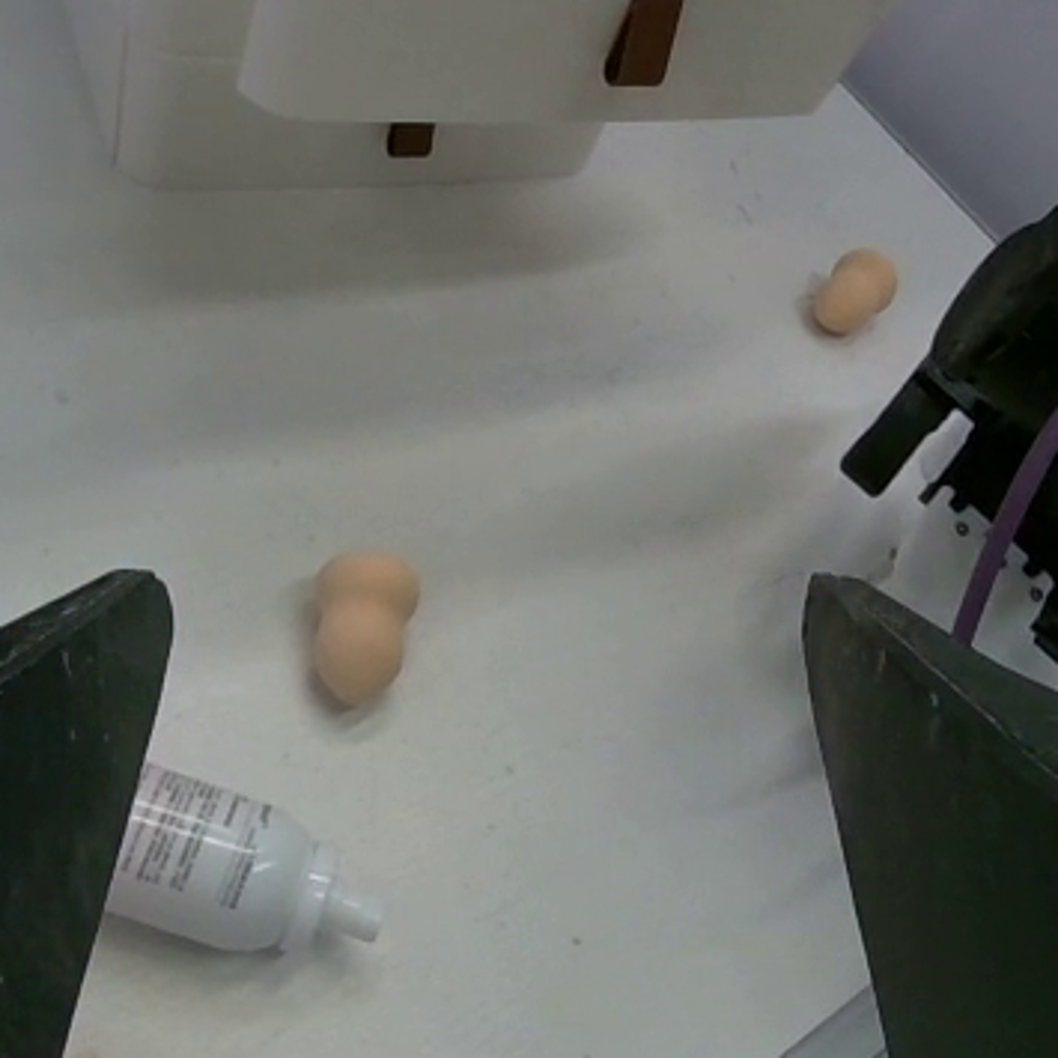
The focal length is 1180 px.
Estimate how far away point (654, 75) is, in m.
0.427
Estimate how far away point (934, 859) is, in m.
0.103
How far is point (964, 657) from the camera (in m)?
0.111
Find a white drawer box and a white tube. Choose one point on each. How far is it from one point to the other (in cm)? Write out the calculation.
White drawer box: at (162, 10), depth ≈ 48.5 cm
White tube: at (225, 859), depth ≈ 34.7 cm
Difference across the image ≈ 31.3 cm
Depth difference = 48.5 - 34.7 = 13.8 cm
Total distance = sqrt(difference across the image^2 + depth difference^2) = sqrt(31.3^2 + 13.8^2) = 34.2 cm
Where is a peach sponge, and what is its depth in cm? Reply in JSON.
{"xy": [362, 624], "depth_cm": 42.2}
